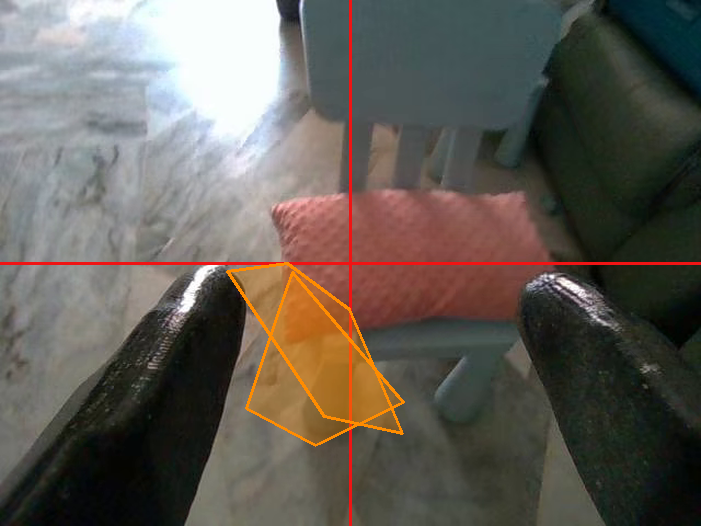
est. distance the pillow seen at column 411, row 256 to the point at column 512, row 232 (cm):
18.1
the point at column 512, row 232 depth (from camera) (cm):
70.7
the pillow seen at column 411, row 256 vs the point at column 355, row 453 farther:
point at column 355, row 453
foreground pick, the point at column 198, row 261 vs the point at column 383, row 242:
point at column 383, row 242
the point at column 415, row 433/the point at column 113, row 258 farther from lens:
point at column 113, row 258
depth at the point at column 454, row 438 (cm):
88.0
